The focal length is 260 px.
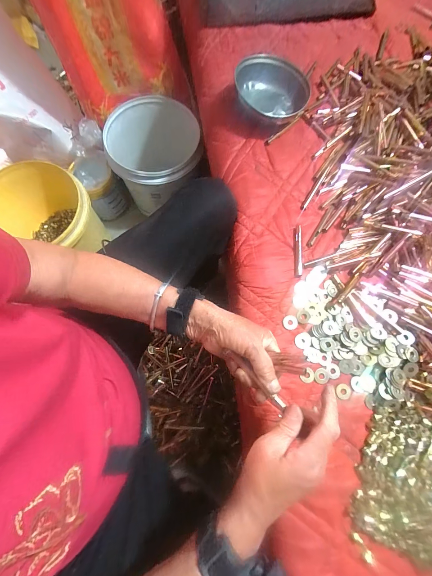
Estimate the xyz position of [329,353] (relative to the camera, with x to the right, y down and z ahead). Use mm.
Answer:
(173, 101, 390)

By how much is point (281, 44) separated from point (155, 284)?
649 millimetres

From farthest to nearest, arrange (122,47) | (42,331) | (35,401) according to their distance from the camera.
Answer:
(122,47)
(42,331)
(35,401)

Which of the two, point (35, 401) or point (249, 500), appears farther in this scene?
point (249, 500)

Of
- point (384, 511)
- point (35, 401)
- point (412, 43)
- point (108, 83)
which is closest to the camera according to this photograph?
point (35, 401)

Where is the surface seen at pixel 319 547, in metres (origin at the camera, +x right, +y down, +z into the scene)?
(0.132, 0.330, 0.325)

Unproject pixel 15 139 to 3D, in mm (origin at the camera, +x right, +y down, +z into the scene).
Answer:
(-622, -460, 792)

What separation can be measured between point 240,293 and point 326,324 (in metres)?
0.142

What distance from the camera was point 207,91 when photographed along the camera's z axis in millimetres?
558

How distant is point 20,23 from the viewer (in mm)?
1346

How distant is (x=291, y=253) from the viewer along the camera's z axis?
0.434 m

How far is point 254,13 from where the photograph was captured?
573 mm

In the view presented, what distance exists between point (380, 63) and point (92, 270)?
0.725m

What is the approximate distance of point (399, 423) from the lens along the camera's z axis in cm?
36.4

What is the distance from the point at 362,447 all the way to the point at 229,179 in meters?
0.477

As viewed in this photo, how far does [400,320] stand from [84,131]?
0.954m

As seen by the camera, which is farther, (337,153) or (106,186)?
(106,186)

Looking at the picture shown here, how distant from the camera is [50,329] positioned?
0.816 ft

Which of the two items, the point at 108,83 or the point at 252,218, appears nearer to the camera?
the point at 252,218

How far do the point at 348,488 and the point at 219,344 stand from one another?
0.262 m

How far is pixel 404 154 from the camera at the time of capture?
46.7 cm

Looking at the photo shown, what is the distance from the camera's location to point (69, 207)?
87.5 centimetres

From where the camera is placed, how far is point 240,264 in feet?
1.411
